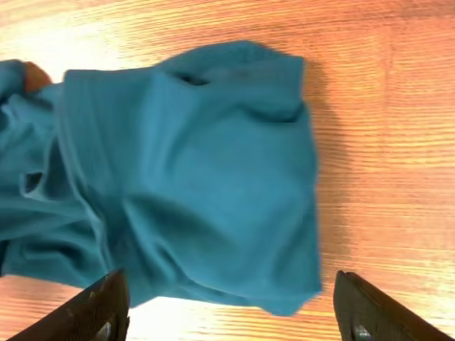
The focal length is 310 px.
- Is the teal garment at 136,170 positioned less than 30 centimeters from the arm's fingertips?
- Yep.
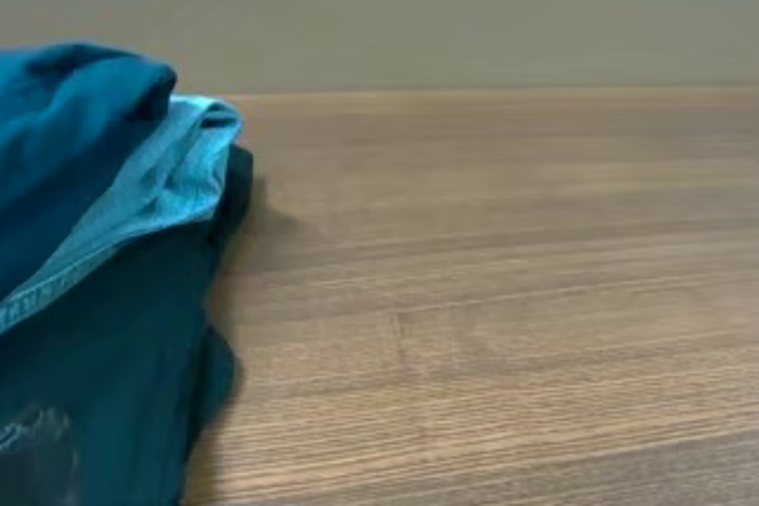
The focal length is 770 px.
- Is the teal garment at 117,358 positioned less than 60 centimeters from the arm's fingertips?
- Yep.
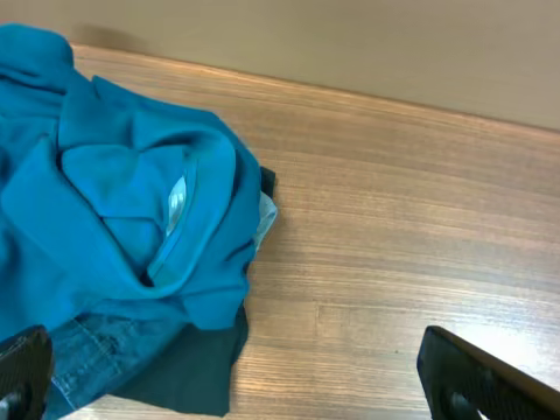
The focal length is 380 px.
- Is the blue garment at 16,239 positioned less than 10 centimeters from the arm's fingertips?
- Nope.
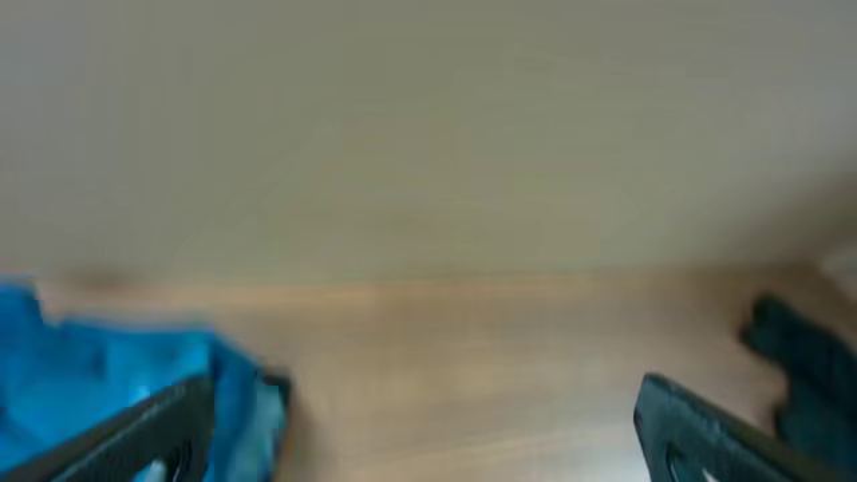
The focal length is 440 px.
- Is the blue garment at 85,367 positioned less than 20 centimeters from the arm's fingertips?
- Nope.
